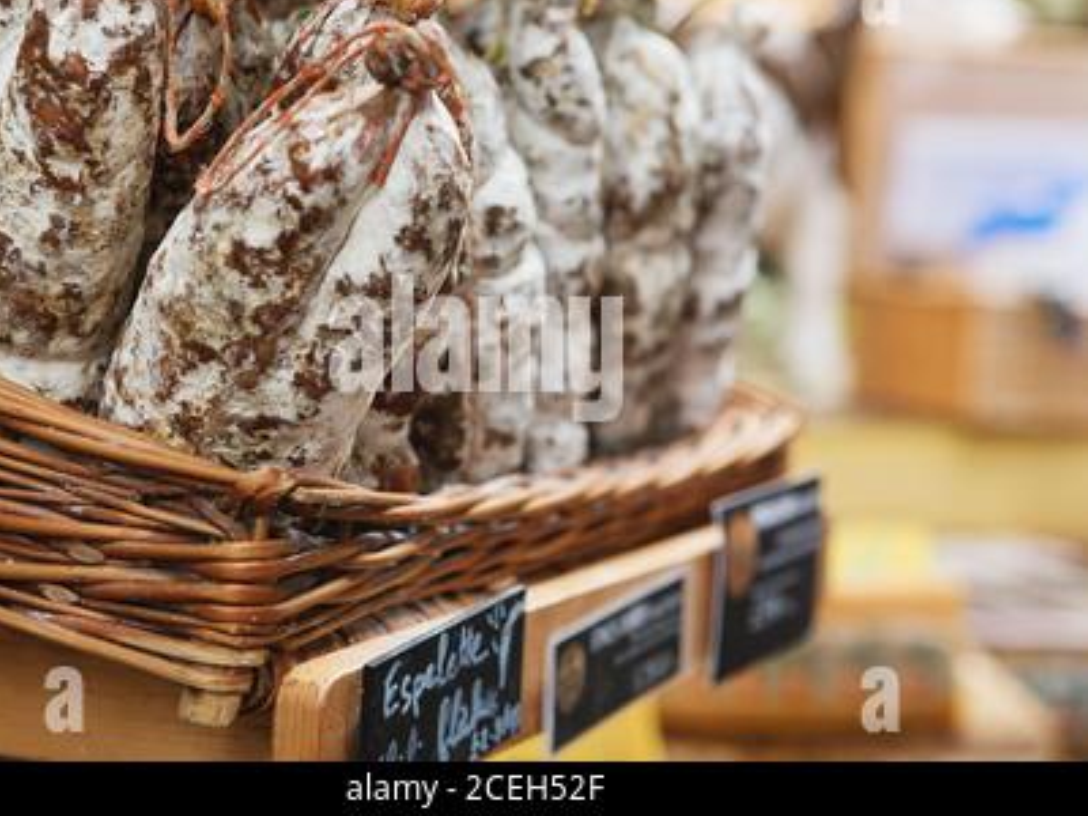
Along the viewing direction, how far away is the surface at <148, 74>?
about 28.5 inches
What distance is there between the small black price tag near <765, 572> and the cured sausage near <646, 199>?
about 6.2 inches
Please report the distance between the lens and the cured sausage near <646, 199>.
about 36.1 inches
